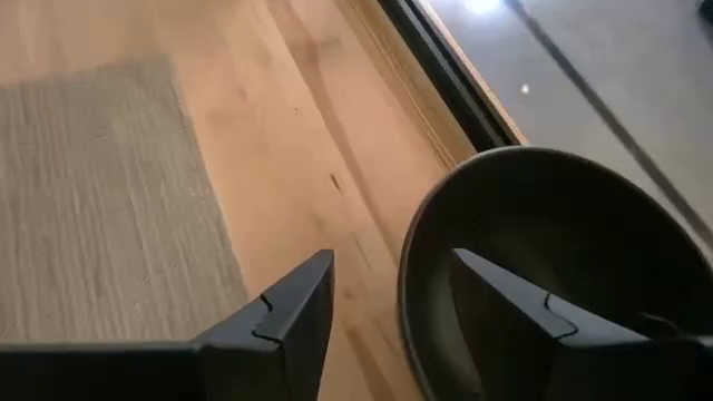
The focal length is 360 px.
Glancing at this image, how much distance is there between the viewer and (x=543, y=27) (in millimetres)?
1670

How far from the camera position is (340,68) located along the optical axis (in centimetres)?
27.5

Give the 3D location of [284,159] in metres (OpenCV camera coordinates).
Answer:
(-0.051, -0.028, 0.236)

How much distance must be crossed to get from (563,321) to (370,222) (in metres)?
0.165

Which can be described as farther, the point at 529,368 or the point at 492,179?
the point at 492,179

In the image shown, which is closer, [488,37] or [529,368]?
[529,368]

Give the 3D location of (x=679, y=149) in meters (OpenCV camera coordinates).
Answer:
(1.289, -0.214, 1.462)

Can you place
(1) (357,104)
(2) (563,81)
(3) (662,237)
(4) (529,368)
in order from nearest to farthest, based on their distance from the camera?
(4) (529,368), (3) (662,237), (1) (357,104), (2) (563,81)

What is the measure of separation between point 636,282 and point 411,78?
0.197 metres

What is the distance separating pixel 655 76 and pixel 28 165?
85.14 inches

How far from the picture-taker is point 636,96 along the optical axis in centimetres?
156.4

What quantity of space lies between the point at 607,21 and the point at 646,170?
33.66 inches

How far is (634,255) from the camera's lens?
18.5 centimetres

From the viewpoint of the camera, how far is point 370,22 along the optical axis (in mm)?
301

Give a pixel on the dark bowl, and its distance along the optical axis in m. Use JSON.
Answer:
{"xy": [557, 267], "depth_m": 0.203}

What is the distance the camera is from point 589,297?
19.6 centimetres

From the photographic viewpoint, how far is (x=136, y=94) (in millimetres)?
242

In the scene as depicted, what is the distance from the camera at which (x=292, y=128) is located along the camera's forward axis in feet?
0.811
